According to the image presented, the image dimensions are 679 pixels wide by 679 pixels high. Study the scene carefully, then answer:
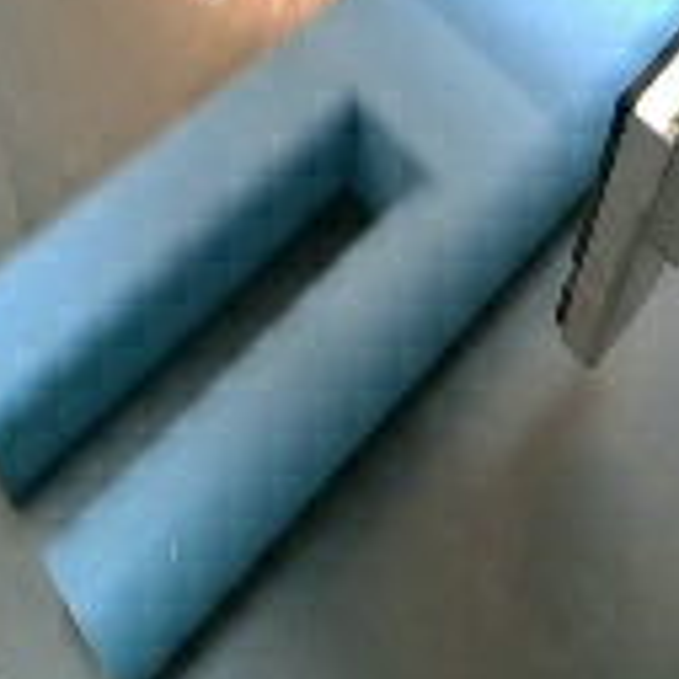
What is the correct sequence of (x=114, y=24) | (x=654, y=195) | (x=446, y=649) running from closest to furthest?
1. (x=654, y=195)
2. (x=446, y=649)
3. (x=114, y=24)

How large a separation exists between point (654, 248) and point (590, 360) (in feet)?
0.07

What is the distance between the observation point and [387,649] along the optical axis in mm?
128

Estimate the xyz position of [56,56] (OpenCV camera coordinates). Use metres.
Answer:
(-0.060, -0.045, 0.175)

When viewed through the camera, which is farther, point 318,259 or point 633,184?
point 318,259

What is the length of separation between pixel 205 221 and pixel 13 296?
31 millimetres

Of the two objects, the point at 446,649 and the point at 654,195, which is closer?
the point at 654,195

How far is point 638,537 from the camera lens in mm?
137

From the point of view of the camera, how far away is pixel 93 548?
113 mm

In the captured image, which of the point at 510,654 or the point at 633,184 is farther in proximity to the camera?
the point at 510,654

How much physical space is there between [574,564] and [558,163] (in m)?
0.05

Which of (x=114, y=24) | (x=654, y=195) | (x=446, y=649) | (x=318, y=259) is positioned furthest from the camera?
(x=114, y=24)

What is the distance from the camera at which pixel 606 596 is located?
13.3 centimetres

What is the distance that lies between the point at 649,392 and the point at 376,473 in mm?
50

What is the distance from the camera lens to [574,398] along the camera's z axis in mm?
146

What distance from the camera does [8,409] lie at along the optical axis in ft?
0.40

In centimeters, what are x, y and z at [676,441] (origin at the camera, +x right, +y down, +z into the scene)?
(5.8, 1.3, 14.4)

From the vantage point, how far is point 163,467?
0.387ft

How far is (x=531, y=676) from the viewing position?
0.13 metres

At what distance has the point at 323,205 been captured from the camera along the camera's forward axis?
0.15 m

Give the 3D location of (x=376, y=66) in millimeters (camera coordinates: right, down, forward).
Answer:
(7, -37, 149)

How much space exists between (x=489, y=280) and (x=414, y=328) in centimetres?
1.9

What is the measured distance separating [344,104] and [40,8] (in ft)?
0.26
